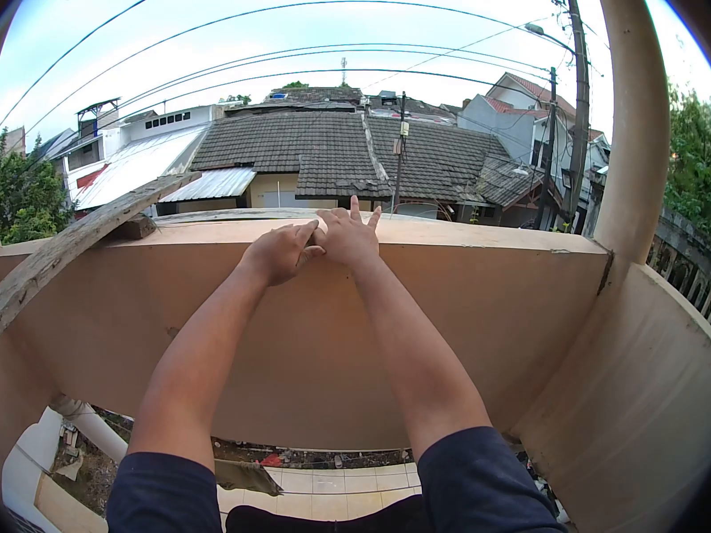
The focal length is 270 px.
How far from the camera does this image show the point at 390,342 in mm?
311

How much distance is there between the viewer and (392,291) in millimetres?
353

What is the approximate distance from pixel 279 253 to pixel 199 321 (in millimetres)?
170

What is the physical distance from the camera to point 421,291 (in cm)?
55.9

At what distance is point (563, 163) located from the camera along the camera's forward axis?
3.046m

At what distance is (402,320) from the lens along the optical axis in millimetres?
318

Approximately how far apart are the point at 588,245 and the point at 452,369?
71.4 centimetres

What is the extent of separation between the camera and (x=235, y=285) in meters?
0.349

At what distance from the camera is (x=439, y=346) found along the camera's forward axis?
28.4 cm

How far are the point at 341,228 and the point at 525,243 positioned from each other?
17.17 inches

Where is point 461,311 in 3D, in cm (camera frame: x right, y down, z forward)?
(25.2, 10.5, 60.5)

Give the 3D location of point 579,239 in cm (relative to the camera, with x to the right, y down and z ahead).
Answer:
(66.9, -7.9, 60.6)

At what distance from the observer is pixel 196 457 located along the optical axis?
167 mm

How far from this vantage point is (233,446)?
3.064 m

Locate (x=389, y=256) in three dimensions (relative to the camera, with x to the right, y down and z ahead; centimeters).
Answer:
(6.3, -1.7, 50.3)
